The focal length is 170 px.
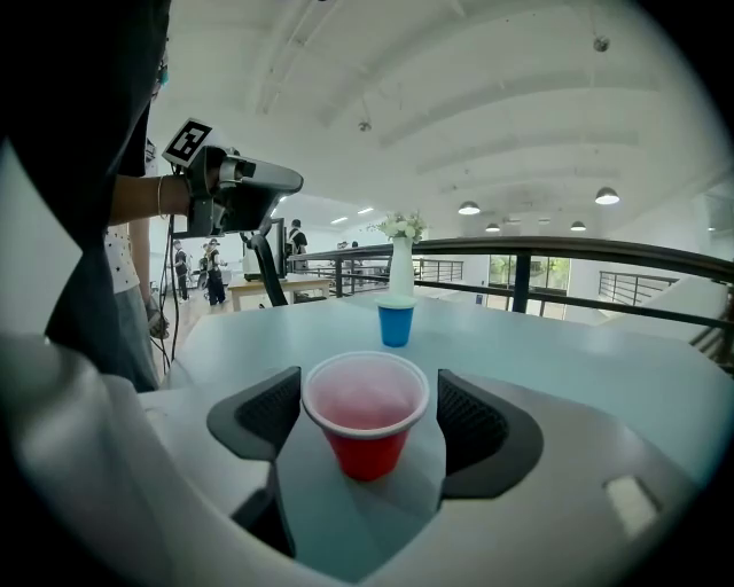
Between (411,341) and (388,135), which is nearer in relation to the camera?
(411,341)

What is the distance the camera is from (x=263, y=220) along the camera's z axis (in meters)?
0.23

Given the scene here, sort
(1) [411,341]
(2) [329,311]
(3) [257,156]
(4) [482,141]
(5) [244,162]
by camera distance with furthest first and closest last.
(4) [482,141]
(3) [257,156]
(2) [329,311]
(1) [411,341]
(5) [244,162]

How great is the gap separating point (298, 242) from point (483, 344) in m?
3.14

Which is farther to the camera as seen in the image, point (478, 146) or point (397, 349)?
point (478, 146)

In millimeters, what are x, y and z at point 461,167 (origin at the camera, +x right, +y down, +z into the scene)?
(2490, -3213, 3777)

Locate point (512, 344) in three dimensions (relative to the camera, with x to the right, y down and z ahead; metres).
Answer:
(0.290, 0.113, 0.285)

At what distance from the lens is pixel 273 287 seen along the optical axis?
0.61 metres

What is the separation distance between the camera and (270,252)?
0.57 metres

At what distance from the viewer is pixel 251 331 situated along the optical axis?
36.1 centimetres

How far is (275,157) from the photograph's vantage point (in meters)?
2.43

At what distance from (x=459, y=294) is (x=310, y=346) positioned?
308.29 inches

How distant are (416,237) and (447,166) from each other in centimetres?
485.5

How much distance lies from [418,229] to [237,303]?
3.923ft

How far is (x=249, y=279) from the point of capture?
1.30 m

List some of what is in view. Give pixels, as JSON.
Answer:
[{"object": "red cup", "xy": [365, 431]}, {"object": "dark railing", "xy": [574, 248]}]

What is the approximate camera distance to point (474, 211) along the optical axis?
138.91 inches

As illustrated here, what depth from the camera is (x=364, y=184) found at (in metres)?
3.77
